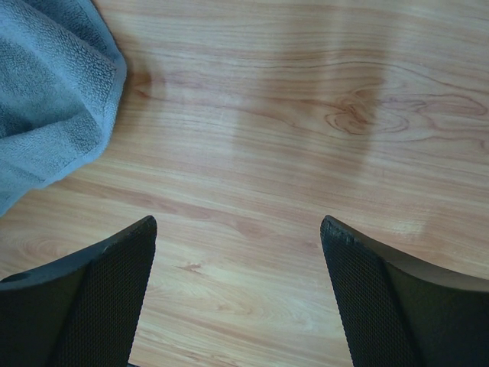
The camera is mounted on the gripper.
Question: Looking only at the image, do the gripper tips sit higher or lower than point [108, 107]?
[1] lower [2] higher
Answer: 1

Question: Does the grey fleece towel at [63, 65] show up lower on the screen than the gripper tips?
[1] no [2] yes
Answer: 1

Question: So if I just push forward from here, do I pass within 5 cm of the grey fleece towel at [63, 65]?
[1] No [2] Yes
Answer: 1

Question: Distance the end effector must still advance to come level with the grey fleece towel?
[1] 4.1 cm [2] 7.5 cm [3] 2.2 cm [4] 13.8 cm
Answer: 2

